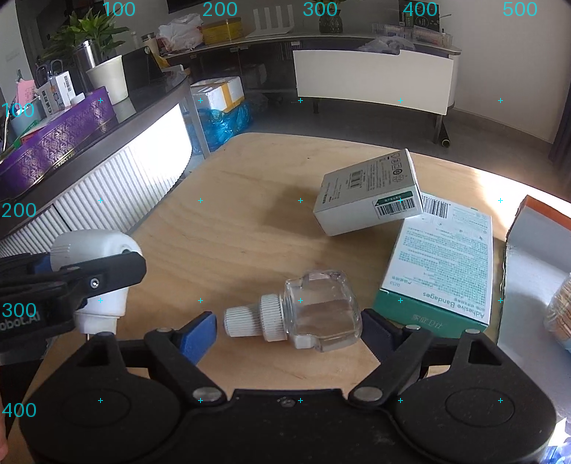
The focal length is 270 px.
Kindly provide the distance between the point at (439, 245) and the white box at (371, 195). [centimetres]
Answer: 5.3 cm
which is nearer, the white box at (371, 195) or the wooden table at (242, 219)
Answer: the white box
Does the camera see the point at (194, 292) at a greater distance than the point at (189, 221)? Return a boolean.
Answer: false
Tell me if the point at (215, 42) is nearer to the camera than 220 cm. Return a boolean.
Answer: true
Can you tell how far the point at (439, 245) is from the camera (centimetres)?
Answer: 14.9 cm
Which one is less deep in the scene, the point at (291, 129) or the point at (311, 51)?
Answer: the point at (311, 51)
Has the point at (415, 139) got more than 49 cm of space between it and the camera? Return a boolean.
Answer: true
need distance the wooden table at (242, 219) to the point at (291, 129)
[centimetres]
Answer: 104.6 cm
